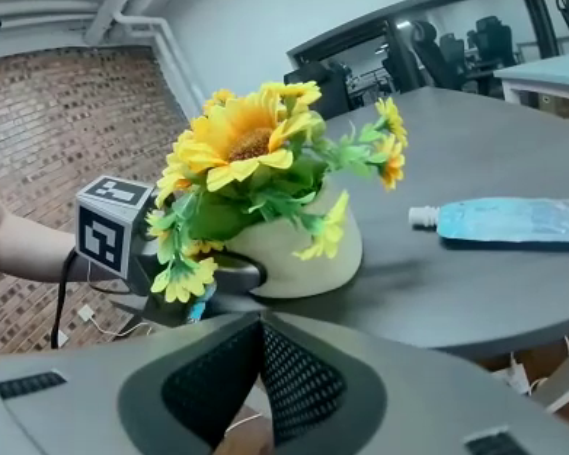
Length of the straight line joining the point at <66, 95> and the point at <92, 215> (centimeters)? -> Roughly 203.9 centimeters.
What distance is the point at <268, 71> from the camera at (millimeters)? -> Roughly 1671 millimeters.
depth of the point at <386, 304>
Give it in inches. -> Looks like 6.3 inches.
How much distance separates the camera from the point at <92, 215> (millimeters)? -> I'd estimate 140 millimeters.
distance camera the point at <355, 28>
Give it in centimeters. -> Estimated at 143.8 centimeters.
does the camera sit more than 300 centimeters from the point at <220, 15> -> No.
